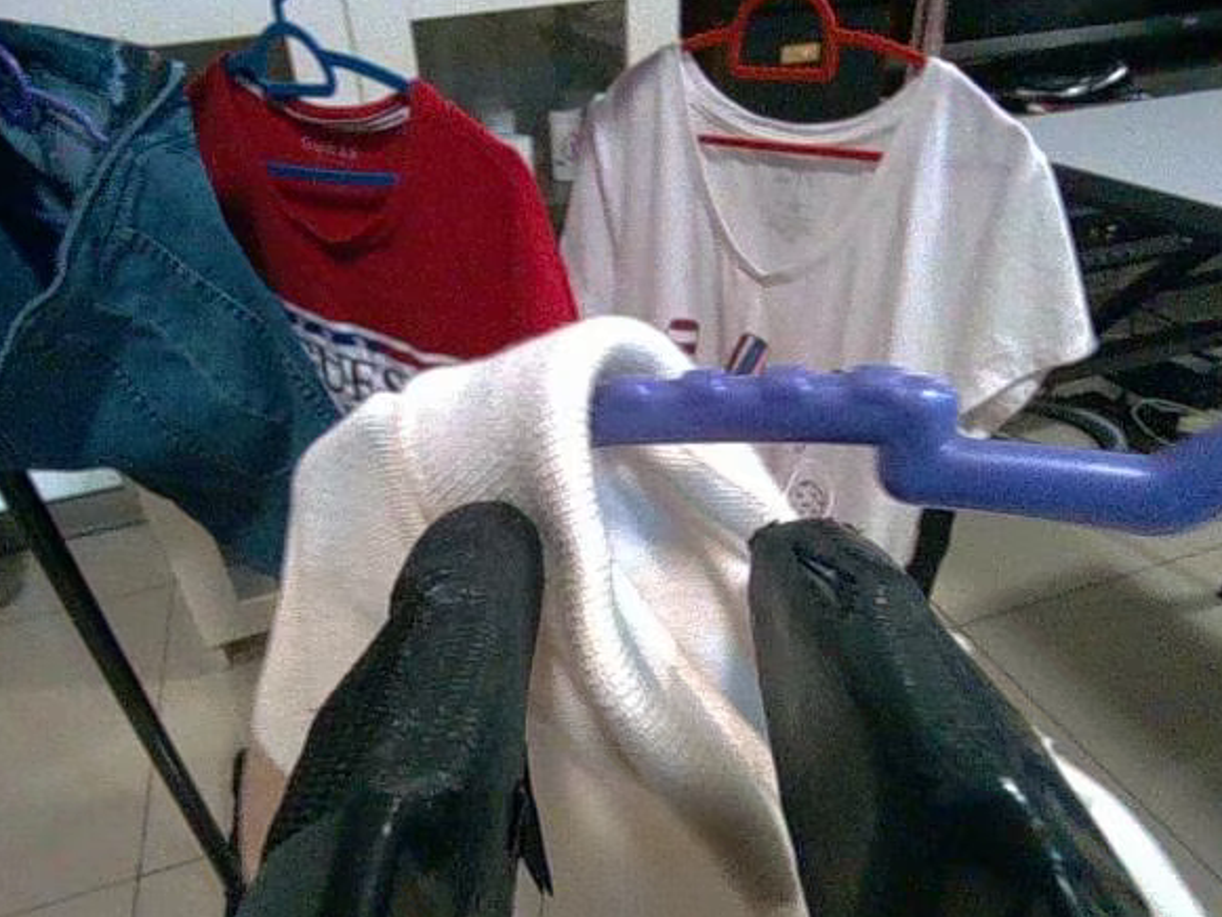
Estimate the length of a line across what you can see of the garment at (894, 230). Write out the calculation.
Physical size ≈ 39.0 cm
Edge pixels: (582, 153), (1078, 276)
Size in the image = sqrt((1078 - 582)^2 + (276 - 153)^2) = 511 px
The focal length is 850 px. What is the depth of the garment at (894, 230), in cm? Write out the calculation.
Depth = focal length * physical size / size in the image = 850 * 39.0 / 511 = 64.9 cm
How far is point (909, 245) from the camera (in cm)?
61.4
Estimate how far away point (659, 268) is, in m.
0.717
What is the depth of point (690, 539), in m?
0.114
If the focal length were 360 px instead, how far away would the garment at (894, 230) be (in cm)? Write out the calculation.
Depth = focal length * physical size / size in the image = 360 * 39.0 / 511 = 27.5 cm
